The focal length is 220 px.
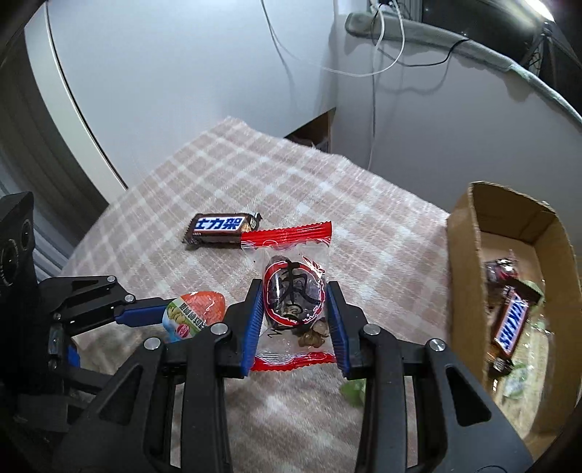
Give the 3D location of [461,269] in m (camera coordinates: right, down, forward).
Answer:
(0.138, 0.032, 0.142)

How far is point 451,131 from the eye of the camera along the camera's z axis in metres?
0.423

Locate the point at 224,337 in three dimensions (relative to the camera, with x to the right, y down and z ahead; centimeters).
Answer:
(-2.5, 4.0, 7.4)

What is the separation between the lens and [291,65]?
416mm

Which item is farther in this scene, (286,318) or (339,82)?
(339,82)

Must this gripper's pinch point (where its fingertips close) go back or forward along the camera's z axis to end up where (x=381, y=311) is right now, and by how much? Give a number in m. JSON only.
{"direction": "forward", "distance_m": 0.031}

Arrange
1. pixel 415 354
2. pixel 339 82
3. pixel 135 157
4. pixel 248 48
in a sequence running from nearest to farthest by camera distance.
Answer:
pixel 415 354 → pixel 135 157 → pixel 248 48 → pixel 339 82

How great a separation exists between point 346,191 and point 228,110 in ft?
0.975

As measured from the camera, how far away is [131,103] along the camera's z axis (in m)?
0.229

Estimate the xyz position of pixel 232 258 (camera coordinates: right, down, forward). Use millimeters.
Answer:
(-56, 26, 203)

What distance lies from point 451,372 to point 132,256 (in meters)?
0.288

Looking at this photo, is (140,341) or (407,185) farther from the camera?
(407,185)

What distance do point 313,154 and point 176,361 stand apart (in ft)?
0.872

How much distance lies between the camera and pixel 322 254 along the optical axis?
12.9 centimetres

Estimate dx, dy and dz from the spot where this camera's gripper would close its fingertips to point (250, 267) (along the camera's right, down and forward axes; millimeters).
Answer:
(-39, -3, 67)

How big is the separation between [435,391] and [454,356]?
1.8cm

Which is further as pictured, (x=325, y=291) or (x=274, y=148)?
(x=274, y=148)

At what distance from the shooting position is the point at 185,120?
1.055ft

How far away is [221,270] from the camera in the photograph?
0.645 ft

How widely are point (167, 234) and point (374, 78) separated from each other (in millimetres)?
607

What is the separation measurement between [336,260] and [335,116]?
24.83 inches

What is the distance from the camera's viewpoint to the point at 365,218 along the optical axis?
0.702ft

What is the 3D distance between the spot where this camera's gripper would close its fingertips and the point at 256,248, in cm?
3.4

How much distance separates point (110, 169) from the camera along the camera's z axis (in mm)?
255

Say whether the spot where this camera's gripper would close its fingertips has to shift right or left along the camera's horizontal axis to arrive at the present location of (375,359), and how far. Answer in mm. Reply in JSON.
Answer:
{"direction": "right", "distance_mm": 27}

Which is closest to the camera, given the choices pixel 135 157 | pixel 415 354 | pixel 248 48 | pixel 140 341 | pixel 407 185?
pixel 415 354

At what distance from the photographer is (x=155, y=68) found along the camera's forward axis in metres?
0.224
